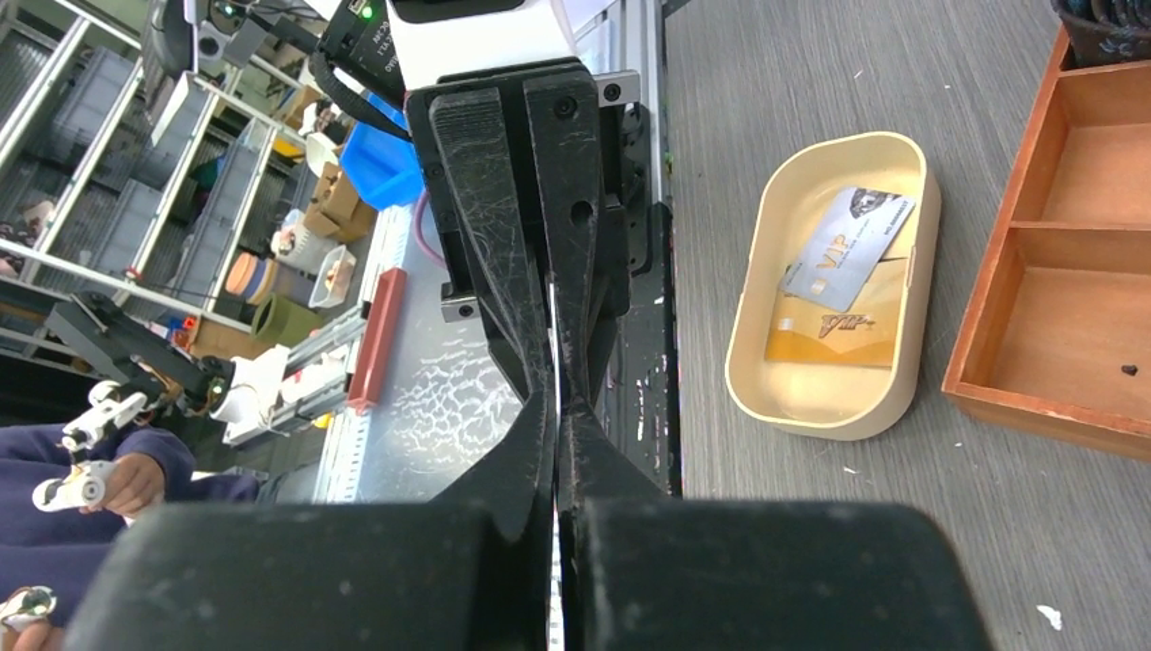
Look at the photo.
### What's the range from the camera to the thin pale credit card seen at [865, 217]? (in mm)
382 mm

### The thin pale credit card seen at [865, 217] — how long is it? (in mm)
84 mm

